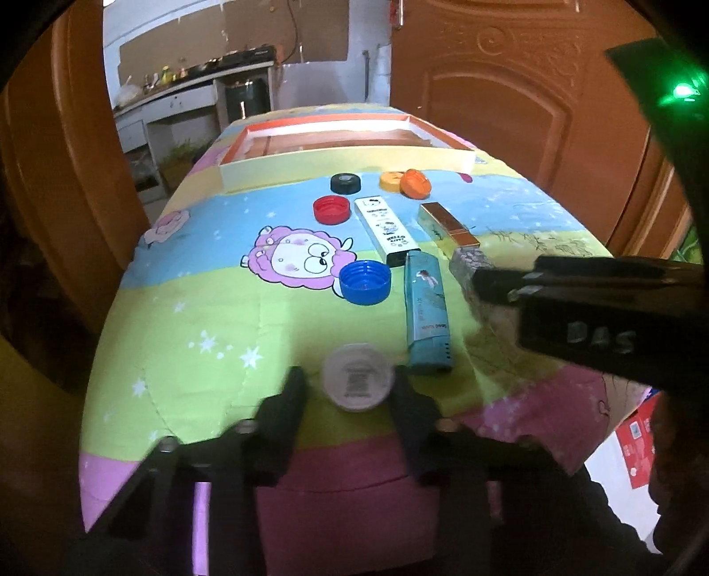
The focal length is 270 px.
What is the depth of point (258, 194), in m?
0.252
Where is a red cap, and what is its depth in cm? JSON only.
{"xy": [331, 211], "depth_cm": 21.5}
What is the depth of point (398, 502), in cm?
8.8
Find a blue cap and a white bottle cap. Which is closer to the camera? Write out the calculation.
Blue cap: pixel (365, 281), depth ≈ 16.1 cm
White bottle cap: pixel (358, 376), depth ≈ 11.5 cm
Depths: 11.5 < 16.1
Closer: white bottle cap
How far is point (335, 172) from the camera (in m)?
0.271
